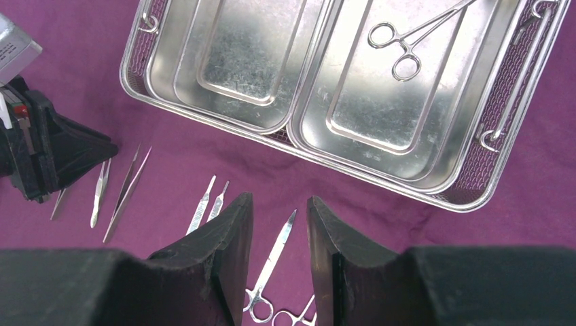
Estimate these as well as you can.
Estimate how far the shiny two-compartment rectangular steel tray at x=276, y=70 sits to the left or right of the gripper tips.
Left 0.5cm.
left/right distance from the fingertips to the purple cloth at x=81, y=27
(A) left 24.8cm
(B) right 24.8cm
A
How far ahead of the fingertips is the purple cloth at x=81, y=27, measured along the gripper's pointing direction?
(A) 60.1cm
(B) 28.2cm
(C) 13.3cm
B
